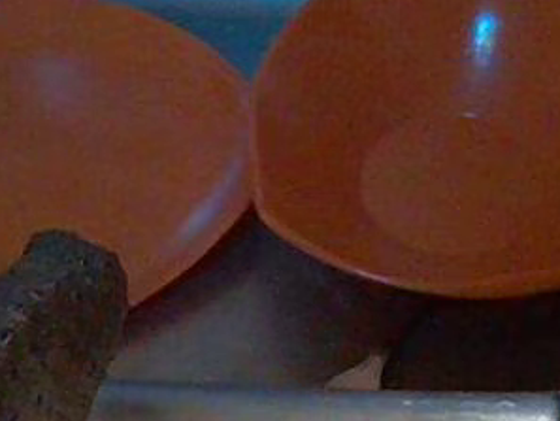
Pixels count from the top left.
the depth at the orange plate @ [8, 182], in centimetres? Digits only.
36.8
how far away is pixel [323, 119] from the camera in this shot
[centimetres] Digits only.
35.8
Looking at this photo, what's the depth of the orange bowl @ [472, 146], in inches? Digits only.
14.0
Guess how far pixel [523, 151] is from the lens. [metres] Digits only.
0.344
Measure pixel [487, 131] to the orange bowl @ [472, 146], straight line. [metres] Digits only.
0.011
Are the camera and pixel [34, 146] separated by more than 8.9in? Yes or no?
yes
